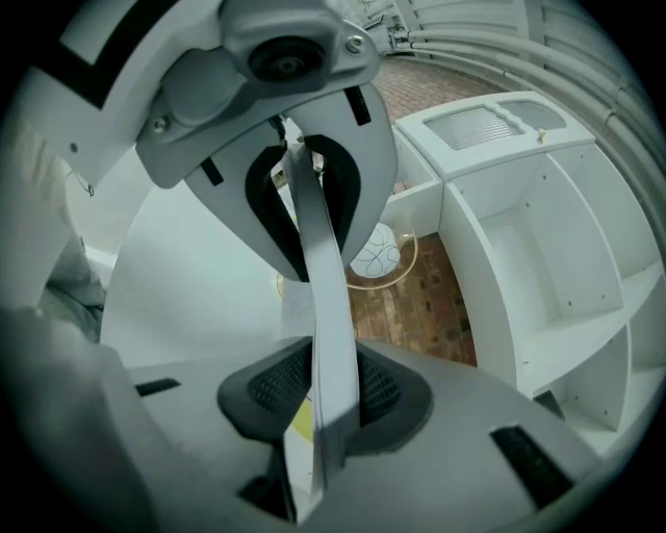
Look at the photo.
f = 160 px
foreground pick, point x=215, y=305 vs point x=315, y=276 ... Point x=315, y=276
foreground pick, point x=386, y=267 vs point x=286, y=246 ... Point x=286, y=246
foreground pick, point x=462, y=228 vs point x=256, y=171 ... Point x=256, y=171
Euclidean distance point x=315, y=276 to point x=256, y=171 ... 2.5 inches
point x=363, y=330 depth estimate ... 21.4 inches
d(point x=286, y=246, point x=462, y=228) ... 13.3 inches
